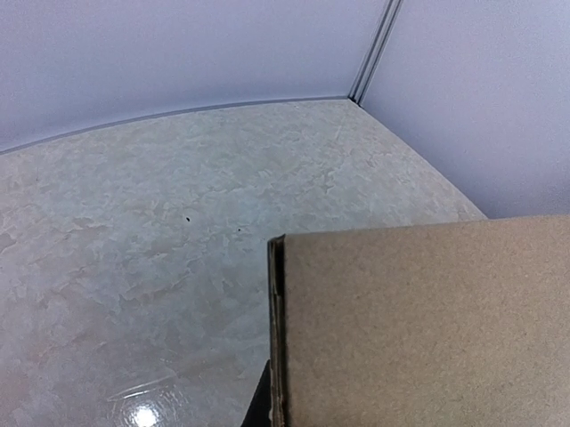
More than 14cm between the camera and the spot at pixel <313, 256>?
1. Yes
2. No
2. No

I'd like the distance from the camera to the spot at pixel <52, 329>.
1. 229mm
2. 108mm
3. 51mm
1. 229mm

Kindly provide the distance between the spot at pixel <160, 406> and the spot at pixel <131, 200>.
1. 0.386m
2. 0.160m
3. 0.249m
3. 0.249m

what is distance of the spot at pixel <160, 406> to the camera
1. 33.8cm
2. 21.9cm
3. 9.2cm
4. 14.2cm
2. 21.9cm

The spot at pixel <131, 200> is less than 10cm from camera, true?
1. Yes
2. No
2. No

